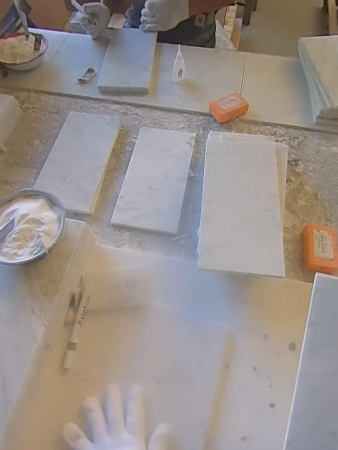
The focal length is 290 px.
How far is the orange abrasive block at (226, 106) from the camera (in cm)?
80.2
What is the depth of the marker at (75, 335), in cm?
53.0
